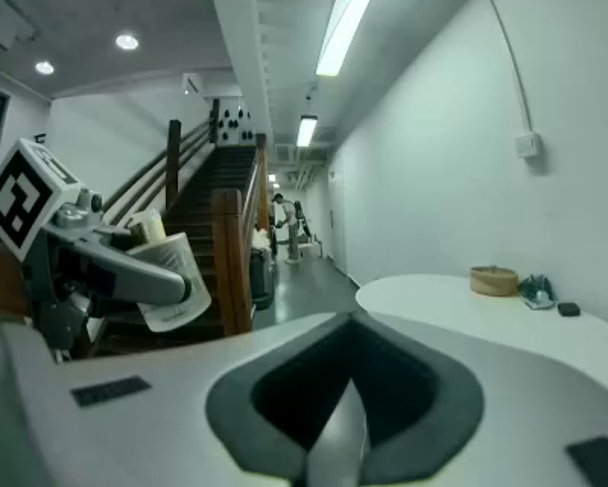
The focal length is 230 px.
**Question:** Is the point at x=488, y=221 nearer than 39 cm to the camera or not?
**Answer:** no

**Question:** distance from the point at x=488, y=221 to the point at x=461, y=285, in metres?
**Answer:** 0.33

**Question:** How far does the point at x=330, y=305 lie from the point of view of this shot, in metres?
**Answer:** 2.84

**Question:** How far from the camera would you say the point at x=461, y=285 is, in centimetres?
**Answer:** 94

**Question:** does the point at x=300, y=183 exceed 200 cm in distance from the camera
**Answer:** yes

